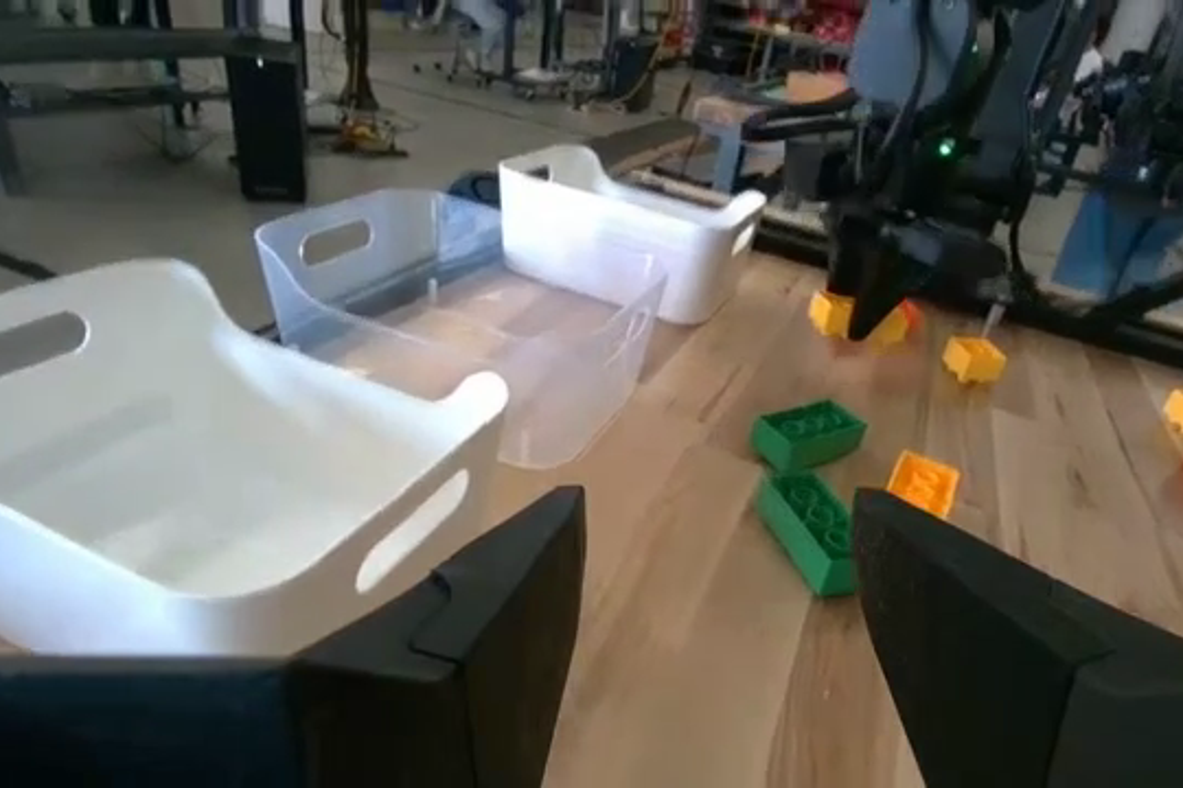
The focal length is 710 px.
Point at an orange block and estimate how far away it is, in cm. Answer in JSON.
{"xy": [921, 482], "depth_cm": 37.3}
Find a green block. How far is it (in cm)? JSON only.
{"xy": [805, 436], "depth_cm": 40.1}
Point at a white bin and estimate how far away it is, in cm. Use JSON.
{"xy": [220, 493], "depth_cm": 30.8}
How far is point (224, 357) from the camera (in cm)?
32.7
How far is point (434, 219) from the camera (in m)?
0.478
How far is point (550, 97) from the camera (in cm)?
491.6
